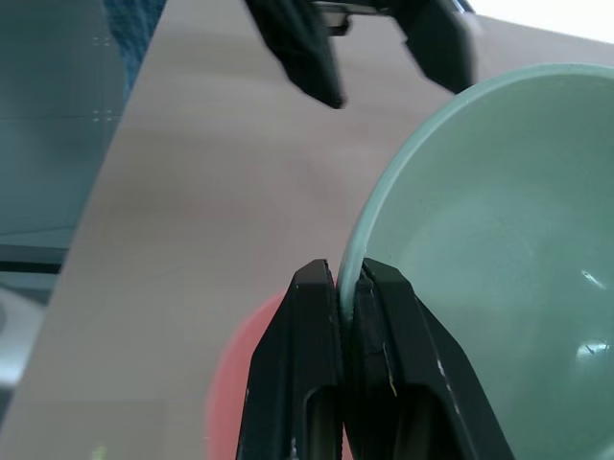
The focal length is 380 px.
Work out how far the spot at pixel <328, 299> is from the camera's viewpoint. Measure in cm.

7 centimetres

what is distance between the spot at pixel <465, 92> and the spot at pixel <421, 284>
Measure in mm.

59 millimetres

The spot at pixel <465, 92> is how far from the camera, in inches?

3 inches

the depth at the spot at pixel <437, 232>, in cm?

12 centimetres

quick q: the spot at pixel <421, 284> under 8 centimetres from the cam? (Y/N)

N

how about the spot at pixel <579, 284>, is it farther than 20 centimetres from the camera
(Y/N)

N

